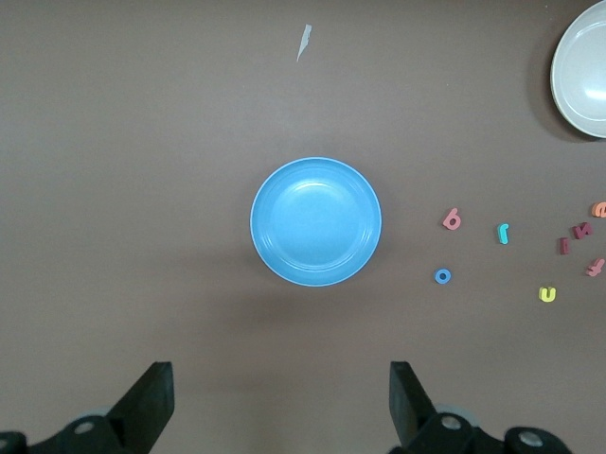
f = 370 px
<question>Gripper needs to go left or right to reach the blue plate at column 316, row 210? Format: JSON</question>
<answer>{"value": "right"}</answer>
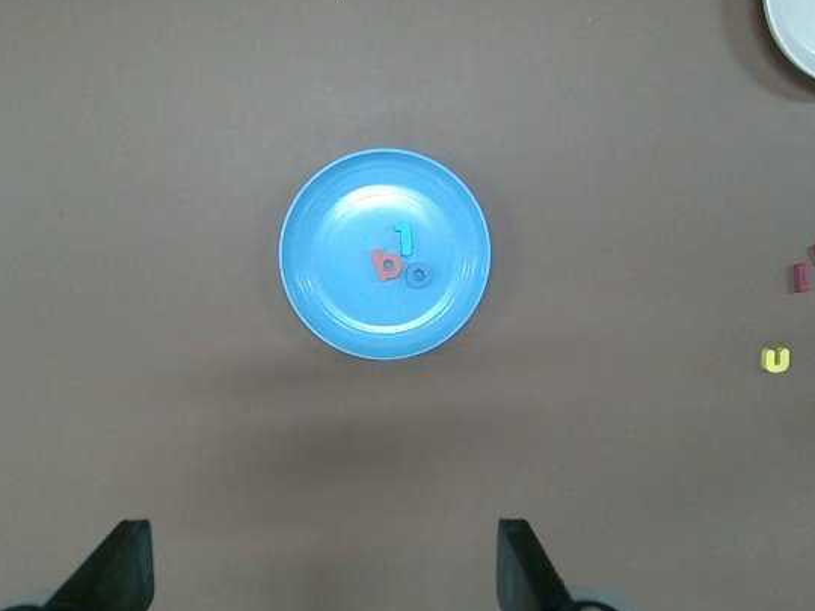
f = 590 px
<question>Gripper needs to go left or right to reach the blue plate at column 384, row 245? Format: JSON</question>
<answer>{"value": "right"}</answer>
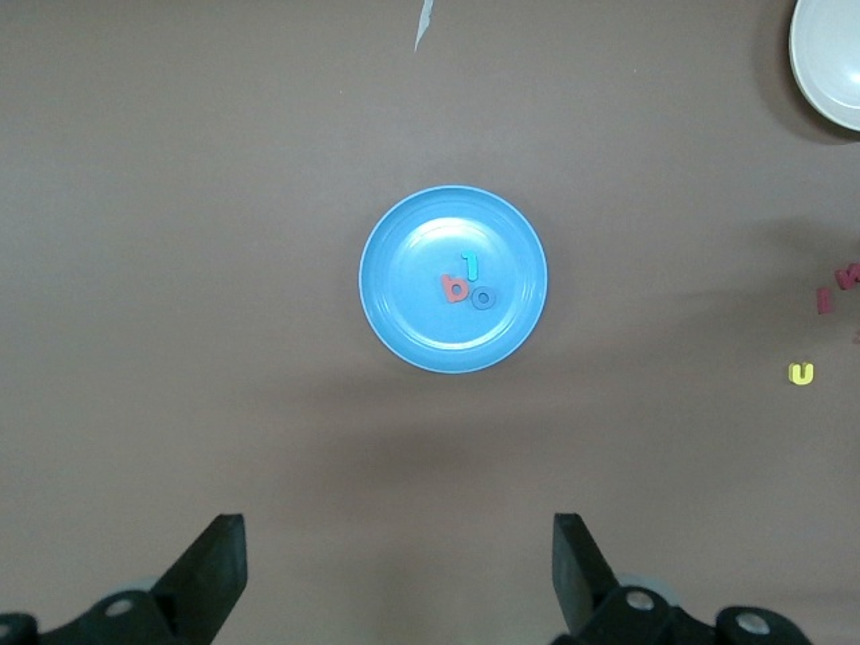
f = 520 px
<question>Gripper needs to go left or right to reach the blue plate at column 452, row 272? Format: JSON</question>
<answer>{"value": "right"}</answer>
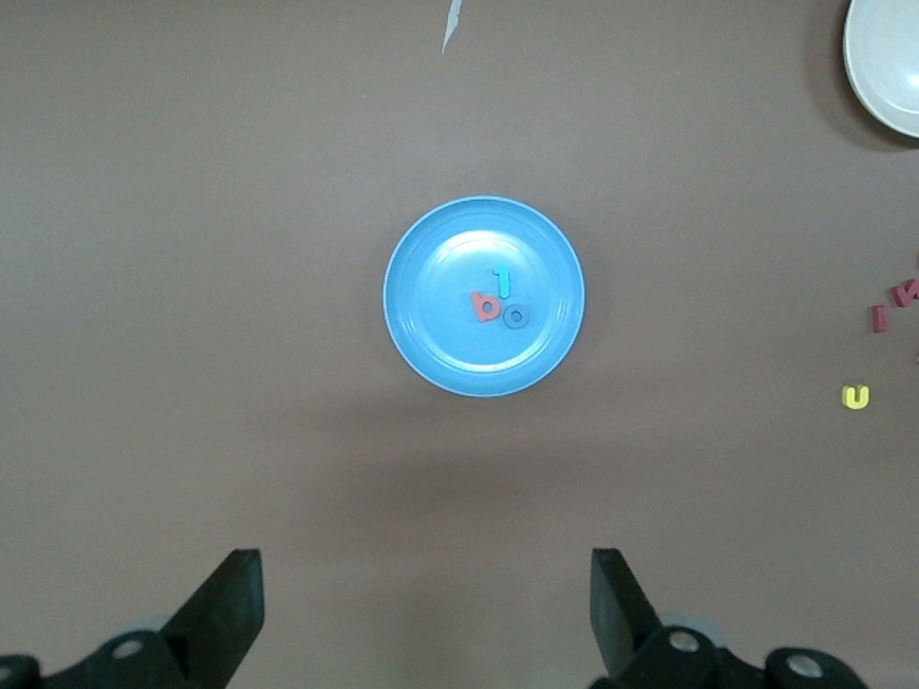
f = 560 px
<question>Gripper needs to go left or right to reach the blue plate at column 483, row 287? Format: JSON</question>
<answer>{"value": "right"}</answer>
